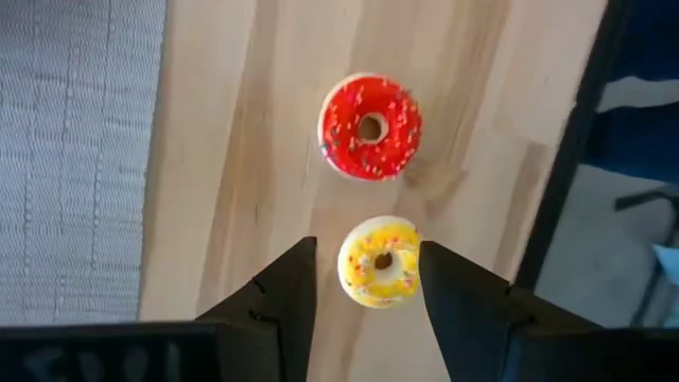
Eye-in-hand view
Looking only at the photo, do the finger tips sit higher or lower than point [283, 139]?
lower
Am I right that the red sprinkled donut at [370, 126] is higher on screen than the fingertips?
yes
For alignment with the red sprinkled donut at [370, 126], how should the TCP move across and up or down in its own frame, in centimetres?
0.3 to the right and 3.0 up
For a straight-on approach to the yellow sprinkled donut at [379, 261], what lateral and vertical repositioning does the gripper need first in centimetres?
0.9 to the right and 4.1 down
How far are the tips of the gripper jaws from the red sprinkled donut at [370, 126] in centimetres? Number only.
7.2
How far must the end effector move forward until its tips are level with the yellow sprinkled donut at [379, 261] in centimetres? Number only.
6.4
